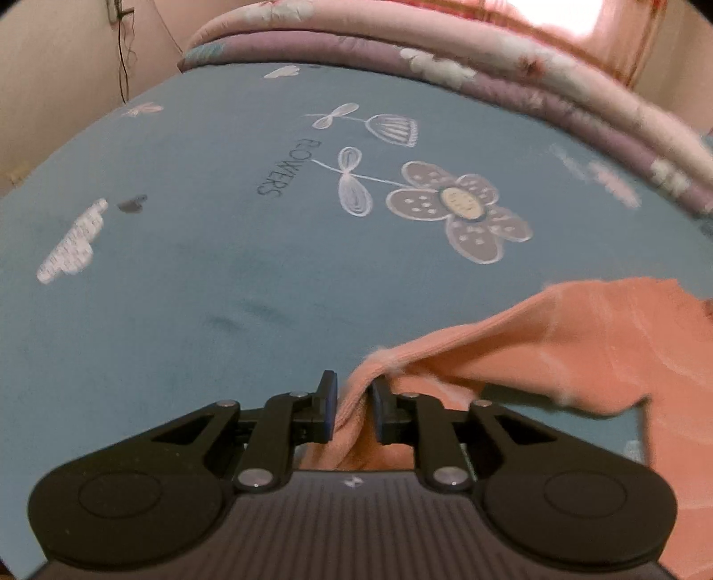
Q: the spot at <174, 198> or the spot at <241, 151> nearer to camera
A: the spot at <174, 198>
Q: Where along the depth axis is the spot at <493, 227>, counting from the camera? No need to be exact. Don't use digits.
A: thirty-five centimetres
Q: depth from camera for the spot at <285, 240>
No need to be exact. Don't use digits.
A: thirty centimetres
